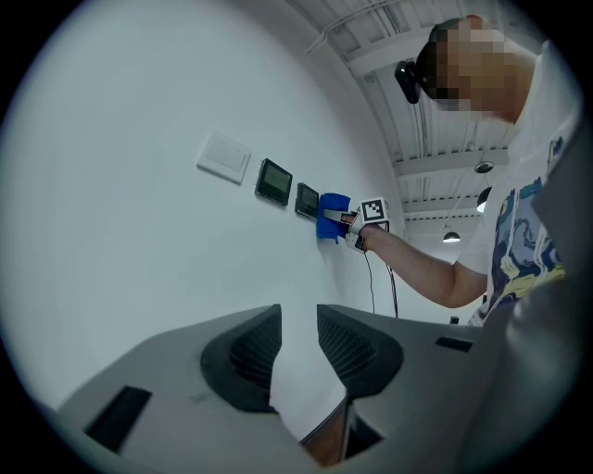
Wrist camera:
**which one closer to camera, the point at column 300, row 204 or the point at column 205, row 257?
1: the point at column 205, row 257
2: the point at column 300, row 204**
1

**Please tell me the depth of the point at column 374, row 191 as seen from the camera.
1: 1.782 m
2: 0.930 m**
2

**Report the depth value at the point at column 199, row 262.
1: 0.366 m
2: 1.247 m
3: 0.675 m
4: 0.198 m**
4

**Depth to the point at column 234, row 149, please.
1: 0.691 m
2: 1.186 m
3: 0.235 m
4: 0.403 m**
3

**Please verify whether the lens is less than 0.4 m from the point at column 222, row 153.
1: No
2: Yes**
2

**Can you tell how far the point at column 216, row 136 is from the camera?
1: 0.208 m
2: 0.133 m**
1

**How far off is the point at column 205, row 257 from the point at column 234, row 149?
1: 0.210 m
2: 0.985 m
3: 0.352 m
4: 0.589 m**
1

